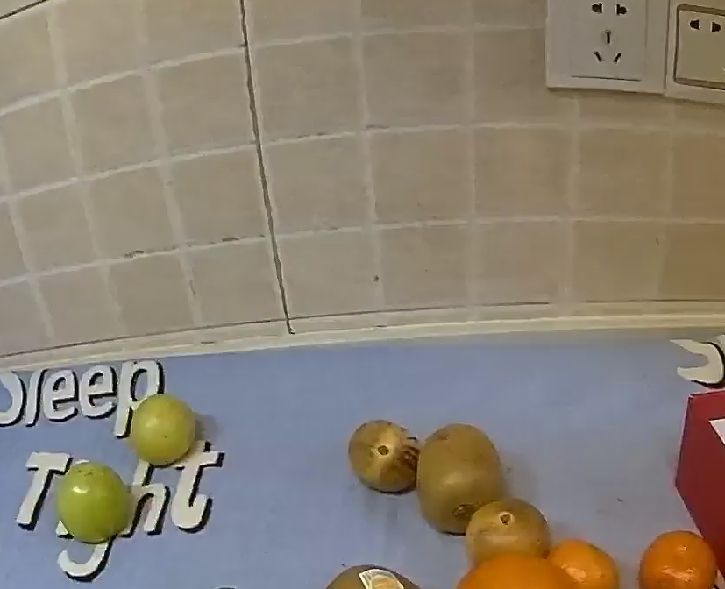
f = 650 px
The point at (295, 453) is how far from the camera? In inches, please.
I'd estimate 16.4 inches.
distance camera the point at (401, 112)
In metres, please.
0.450 metres, roughly.
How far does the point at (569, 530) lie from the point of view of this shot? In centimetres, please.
33.1 centimetres, roughly.
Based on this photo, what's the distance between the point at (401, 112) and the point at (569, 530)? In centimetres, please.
About 29.8 centimetres apart.
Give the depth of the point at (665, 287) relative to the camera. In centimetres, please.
Depth: 48.9 centimetres.
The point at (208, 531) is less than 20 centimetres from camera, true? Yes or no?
no
